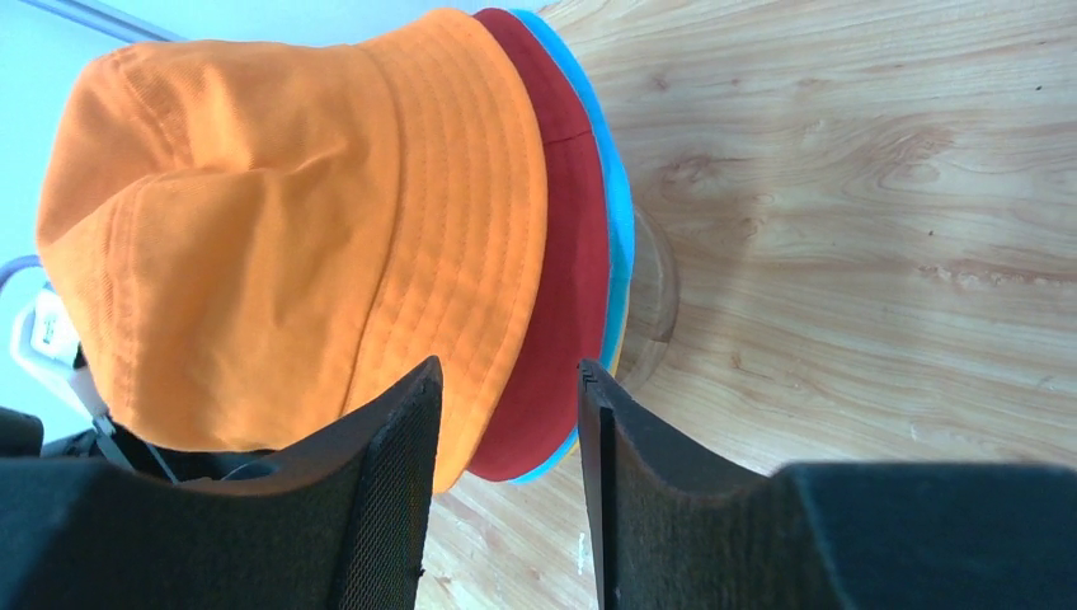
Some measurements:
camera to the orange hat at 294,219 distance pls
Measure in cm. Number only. 18.8
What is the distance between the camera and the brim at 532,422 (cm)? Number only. 22.6
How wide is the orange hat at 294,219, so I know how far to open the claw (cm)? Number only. 17.0
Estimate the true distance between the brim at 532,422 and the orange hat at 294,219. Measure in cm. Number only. 12.0
